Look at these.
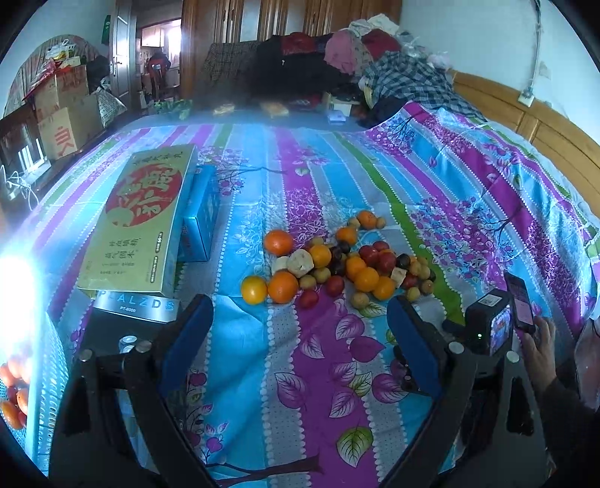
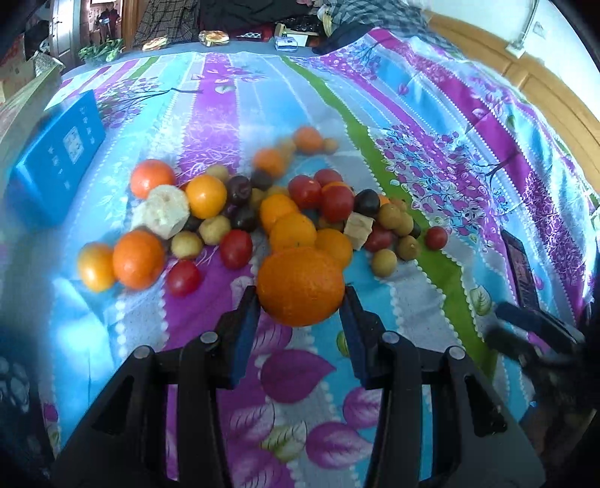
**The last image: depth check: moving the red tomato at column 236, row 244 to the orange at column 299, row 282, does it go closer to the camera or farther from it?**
closer

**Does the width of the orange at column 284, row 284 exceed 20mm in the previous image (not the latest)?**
yes

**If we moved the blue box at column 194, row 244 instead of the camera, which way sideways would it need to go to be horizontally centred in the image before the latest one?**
right

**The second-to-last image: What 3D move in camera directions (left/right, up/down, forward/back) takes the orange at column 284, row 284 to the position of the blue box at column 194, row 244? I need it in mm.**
127 to the left, then 49 up, then 11 forward

